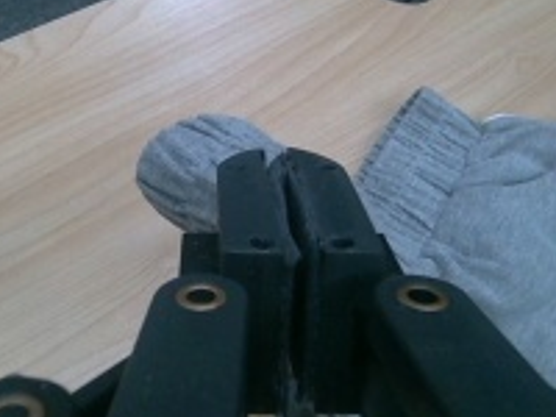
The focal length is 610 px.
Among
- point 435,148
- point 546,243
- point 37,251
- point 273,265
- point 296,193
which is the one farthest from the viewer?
point 435,148

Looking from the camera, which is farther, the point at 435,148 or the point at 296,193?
the point at 435,148

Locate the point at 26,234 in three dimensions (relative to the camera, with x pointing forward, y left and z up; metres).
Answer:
(0.279, 0.121, -0.013)

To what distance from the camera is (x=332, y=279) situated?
0.274 ft

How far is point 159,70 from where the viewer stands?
0.342 metres

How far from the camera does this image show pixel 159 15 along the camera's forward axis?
0.364 metres

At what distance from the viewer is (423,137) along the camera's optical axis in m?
0.327

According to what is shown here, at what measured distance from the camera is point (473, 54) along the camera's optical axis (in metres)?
0.387

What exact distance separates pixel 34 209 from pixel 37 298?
46 millimetres

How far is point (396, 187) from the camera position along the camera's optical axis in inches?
12.22

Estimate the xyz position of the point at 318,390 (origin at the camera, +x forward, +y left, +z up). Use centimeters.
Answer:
(8.7, -0.5, -2.5)

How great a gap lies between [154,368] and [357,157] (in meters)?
0.280

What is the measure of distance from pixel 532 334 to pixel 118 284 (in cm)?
18.3

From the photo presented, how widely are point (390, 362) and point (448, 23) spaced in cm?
36.8

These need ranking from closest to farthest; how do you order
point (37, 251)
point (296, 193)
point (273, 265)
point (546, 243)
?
point (273, 265), point (296, 193), point (37, 251), point (546, 243)

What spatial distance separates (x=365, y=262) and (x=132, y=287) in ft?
0.688

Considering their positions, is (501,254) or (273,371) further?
(501,254)

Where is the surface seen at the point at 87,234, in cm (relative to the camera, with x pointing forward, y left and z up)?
(28.5, 9.2, -1.3)

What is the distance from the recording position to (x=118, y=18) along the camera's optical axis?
14.08 inches

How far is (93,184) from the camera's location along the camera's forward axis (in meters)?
0.299

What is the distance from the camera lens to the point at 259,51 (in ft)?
1.184

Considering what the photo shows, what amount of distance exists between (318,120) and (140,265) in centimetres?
13.0

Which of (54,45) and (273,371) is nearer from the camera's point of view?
(273,371)
